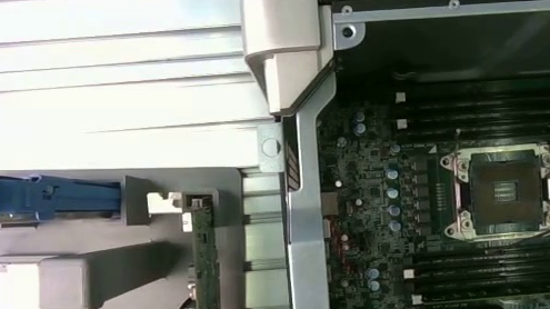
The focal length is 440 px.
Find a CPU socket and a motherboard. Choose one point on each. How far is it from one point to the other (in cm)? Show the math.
CPU socket: pixel (501, 183), depth: about 35.0 cm
Motherboard: pixel (498, 213), depth: about 35.1 cm
Gap across the image: about 2.4 cm
Depth gap = 35.1 - 35.0 = 0.1 cm
Straight-line distance = sqrt(gap across the image^2 + depth gap^2) = sqrt(2.4^2 + 0.1^2) = 2.4 cm
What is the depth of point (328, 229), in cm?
32.4
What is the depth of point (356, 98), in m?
0.35
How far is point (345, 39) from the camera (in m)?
0.20
